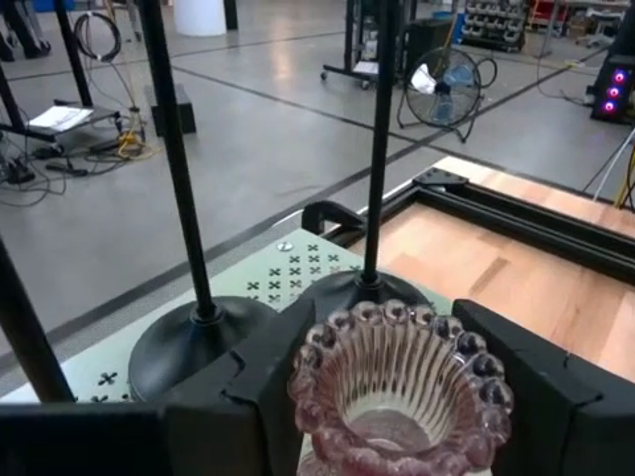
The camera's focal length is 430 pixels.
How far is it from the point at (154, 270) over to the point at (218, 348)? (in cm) 175
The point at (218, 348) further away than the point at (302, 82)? no
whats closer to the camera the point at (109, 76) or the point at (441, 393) point at (441, 393)
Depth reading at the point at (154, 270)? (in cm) 180
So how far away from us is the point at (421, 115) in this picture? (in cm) 310
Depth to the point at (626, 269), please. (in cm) 42
